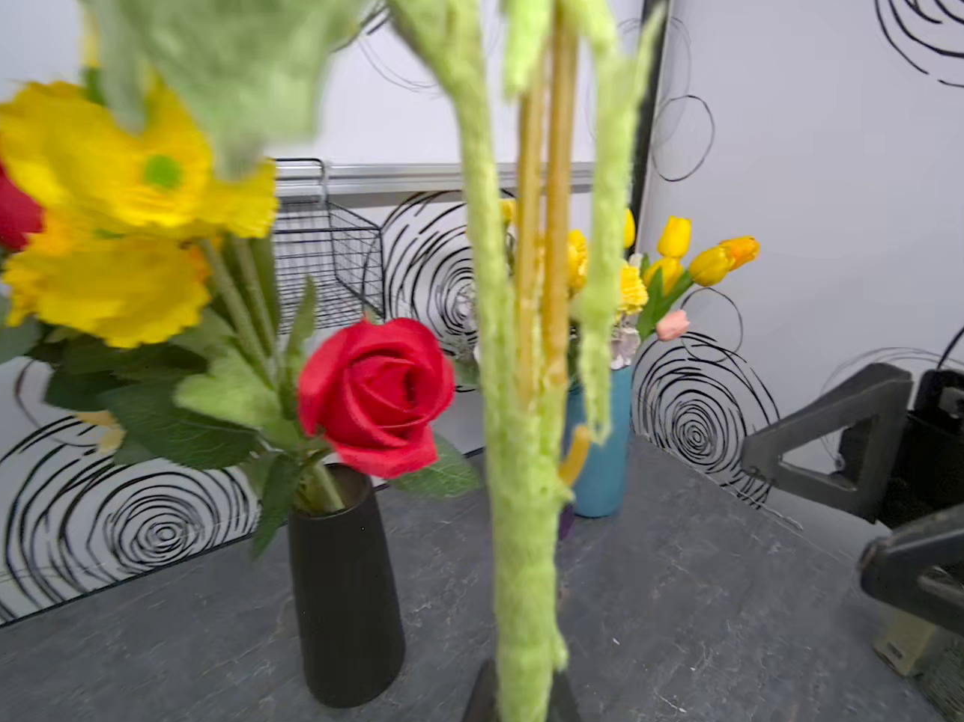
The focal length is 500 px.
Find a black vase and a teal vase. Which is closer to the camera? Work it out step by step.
Black vase: at (344, 592), depth ≈ 41.8 cm
Teal vase: at (599, 490), depth ≈ 70.3 cm
Comparison: 41.8 < 70.3
Closer: black vase
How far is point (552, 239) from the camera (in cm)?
6.1
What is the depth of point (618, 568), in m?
0.65
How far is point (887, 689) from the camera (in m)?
0.52
